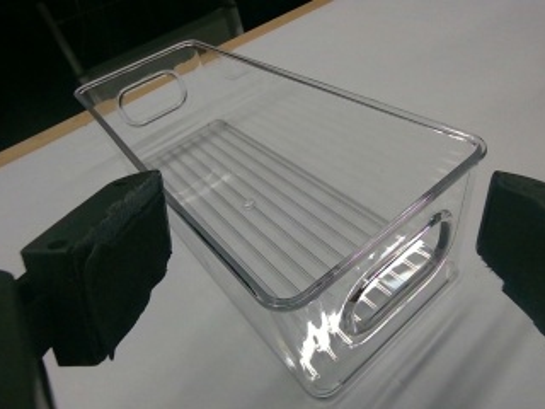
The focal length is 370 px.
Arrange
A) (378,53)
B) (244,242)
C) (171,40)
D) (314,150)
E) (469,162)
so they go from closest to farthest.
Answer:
1. (469,162)
2. (244,242)
3. (314,150)
4. (378,53)
5. (171,40)

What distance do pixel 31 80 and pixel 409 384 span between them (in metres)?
1.714

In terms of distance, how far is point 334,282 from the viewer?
0.106 metres

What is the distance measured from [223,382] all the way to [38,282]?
0.394 ft

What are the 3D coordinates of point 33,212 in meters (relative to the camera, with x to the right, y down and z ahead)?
(-0.191, 0.006, 0.309)

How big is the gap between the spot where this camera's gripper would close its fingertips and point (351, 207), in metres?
0.119

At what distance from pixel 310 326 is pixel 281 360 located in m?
0.060

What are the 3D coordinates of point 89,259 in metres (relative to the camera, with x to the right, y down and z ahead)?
(-0.032, 0.010, 0.068)

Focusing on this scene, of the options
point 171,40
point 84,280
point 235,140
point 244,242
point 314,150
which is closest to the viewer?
point 84,280

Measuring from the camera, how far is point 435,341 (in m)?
0.154

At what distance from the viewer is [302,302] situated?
0.101 metres

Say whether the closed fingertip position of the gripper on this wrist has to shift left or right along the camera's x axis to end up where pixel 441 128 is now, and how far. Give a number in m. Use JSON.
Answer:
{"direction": "right", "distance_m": 0.049}

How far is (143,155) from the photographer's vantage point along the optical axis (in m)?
0.299

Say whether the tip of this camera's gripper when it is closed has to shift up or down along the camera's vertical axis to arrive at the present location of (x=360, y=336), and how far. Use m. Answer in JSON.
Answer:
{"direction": "down", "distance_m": 0.049}

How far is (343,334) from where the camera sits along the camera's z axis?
130 mm

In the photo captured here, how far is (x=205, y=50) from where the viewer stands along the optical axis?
287 mm

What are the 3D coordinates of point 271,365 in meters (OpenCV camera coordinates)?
(0.000, 0.072, 0.165)

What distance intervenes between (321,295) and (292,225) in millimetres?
118

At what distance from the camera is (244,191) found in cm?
26.2

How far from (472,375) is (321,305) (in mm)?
81

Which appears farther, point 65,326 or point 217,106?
point 217,106

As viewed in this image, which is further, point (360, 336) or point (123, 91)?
point (123, 91)

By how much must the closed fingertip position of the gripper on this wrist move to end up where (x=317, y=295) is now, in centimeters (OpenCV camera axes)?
(-0.5, 2.4, -0.8)

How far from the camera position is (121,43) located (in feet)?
5.437

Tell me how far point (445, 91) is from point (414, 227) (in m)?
0.228

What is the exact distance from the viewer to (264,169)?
0.905 ft

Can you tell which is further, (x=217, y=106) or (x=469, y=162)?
(x=217, y=106)
